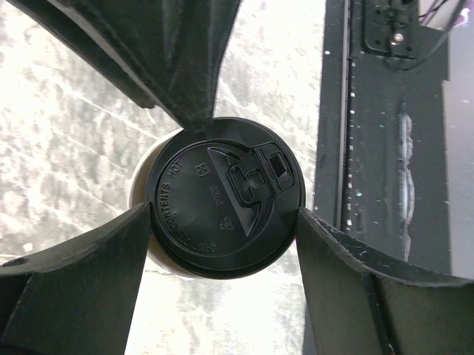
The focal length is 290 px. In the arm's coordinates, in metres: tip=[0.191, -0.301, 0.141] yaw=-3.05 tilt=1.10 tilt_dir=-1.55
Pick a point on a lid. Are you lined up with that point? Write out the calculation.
Lid: at (226, 185)
Going straight down, the gripper lands at: (224, 213)
Error right in the image ≈ 0.000 m
Error up in the image ≈ 0.015 m
Image right, in the arm's axes = (cos(yaw), sin(yaw)) = (cos(-3.05), sin(-3.05)) = (-0.996, -0.091)
Image up, in the arm's axes = (-sin(yaw), cos(yaw)) = (0.091, -0.996)
Move = error right × image right + error up × image up = 0.000 × (-0.996, -0.091) + 0.015 × (0.091, -0.996) = (0.001, -0.015) m
New position = tip + move = (0.191, -0.301) + (0.001, -0.015) = (0.192, -0.316) m
Length of the move = √(0.001² + (-0.015)²) = 0.015 m
Lined up (within 0.02 m)? 0.015 < 0.02, so yes
